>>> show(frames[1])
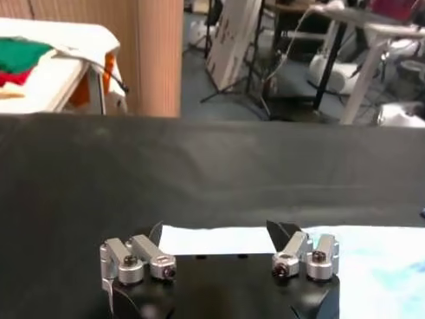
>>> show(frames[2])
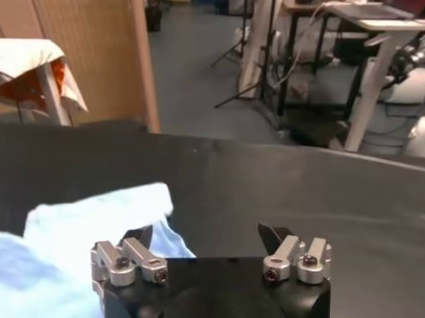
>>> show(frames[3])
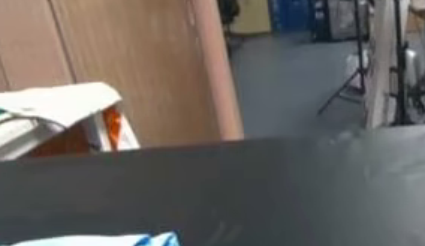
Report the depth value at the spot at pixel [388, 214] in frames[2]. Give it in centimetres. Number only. 33.3
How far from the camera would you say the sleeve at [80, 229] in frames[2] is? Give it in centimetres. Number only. 30.0
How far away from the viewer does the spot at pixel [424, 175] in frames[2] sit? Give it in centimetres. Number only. 39.1
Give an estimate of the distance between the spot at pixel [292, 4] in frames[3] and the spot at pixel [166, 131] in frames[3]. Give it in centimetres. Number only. 462.9
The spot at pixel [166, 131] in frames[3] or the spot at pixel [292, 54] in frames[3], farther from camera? spot at pixel [292, 54] in frames[3]
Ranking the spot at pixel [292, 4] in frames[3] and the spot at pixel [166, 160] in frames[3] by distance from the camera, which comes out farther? spot at pixel [292, 4] in frames[3]
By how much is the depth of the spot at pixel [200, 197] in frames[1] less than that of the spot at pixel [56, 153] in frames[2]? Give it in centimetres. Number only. 10.0
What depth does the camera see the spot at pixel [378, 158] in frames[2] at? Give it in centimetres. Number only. 41.9
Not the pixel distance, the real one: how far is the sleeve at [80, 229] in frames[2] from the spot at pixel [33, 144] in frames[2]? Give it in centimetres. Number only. 22.3
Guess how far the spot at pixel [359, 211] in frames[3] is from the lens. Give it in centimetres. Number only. 43.2
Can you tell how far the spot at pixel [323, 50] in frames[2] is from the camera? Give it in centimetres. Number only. 347.0
